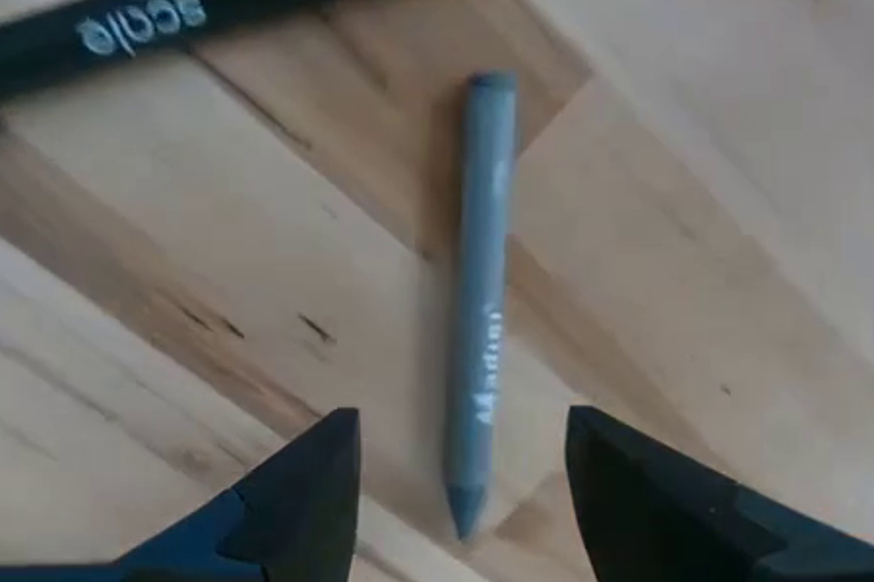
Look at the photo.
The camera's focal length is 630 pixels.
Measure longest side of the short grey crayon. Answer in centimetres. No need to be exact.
9 cm
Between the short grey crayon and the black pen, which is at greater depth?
The short grey crayon
